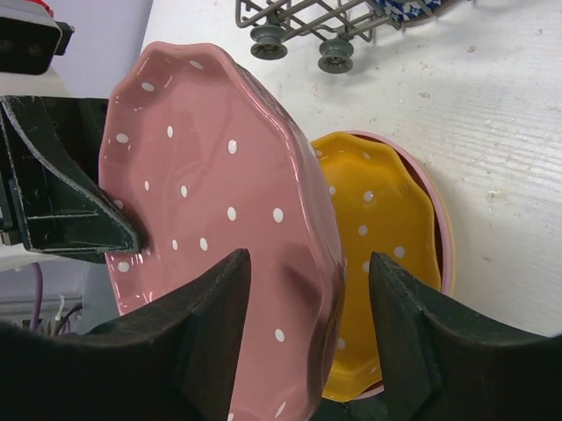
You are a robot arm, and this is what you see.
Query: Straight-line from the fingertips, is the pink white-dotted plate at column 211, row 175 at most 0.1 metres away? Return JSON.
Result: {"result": true}
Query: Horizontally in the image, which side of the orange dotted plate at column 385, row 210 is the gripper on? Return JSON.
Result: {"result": "left"}
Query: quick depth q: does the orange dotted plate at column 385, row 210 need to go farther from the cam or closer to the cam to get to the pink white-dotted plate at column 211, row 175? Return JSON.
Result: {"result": "closer"}
